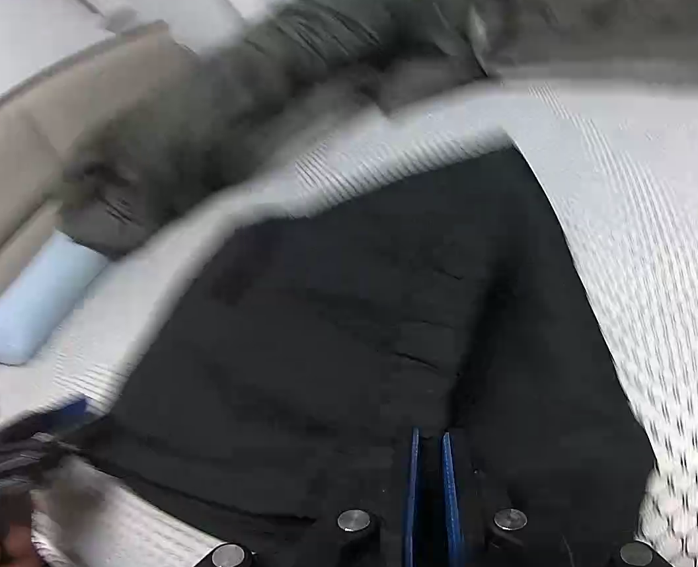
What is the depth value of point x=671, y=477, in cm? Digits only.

10.1

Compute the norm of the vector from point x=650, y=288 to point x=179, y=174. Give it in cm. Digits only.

80.1

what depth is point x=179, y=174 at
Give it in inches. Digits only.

29.6

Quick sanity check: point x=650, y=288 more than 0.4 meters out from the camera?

Nope

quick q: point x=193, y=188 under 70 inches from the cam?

Yep

